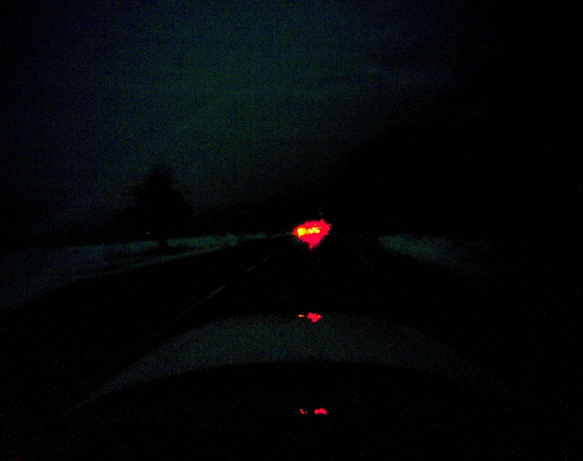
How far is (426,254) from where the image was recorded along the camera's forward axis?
12.5m

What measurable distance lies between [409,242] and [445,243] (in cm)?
400

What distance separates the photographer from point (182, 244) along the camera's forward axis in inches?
807

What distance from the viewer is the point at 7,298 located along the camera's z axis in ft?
14.7

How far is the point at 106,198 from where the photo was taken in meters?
7.80

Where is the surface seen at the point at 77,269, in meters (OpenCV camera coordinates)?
(-9.08, 1.65, 9.10)

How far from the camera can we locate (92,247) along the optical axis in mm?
7625

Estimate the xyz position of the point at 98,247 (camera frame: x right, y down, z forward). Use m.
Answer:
(-6.98, 0.62, 7.72)

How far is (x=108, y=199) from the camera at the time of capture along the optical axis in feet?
25.8

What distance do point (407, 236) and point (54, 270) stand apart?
87.5 ft

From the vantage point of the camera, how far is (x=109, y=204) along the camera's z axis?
7.90 metres

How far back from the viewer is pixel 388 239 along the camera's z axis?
78.7 feet

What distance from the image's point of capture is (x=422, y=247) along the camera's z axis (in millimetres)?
14068

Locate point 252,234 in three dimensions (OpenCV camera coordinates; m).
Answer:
(-6.86, 0.78, 34.33)
